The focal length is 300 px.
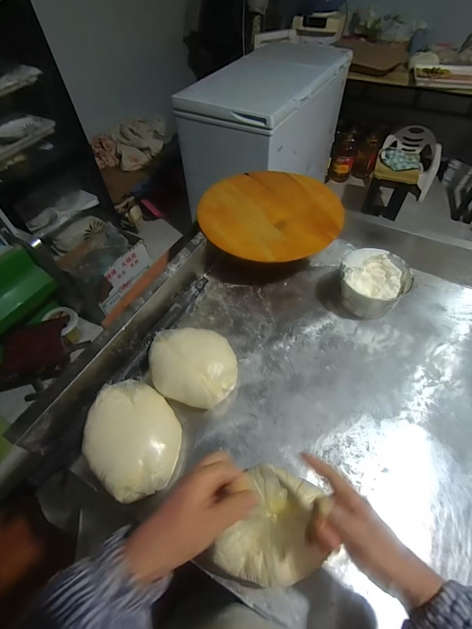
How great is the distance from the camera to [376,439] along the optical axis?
53.1 cm

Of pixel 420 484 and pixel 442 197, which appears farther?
pixel 442 197

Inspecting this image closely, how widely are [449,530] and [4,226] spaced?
1613mm

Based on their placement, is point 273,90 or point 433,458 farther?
point 273,90

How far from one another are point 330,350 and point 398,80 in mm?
2061

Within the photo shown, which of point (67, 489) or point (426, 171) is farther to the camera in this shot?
point (426, 171)

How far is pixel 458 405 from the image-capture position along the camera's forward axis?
1.830 feet

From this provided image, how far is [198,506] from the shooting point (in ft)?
0.861

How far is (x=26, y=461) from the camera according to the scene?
1.176 metres

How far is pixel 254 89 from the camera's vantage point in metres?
1.417

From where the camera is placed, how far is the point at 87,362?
0.541 metres

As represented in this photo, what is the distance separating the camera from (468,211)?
6.641ft

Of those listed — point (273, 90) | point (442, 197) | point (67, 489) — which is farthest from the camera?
point (442, 197)

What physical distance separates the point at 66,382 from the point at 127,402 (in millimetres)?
108

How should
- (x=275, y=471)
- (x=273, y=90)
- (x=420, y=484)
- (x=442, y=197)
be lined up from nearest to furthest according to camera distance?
(x=275, y=471)
(x=420, y=484)
(x=273, y=90)
(x=442, y=197)

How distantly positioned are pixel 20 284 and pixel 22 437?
104.5 centimetres

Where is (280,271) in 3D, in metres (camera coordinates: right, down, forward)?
(0.131, -0.125, 0.874)

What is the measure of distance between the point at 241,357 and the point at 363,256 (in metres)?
0.355

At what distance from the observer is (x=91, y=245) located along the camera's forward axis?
152.2 centimetres

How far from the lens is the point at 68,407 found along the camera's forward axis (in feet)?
1.707

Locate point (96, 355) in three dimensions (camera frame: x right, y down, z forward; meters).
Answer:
(-0.252, 0.074, 0.542)

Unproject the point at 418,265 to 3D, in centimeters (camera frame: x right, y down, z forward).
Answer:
(46.0, -12.3, 75.7)
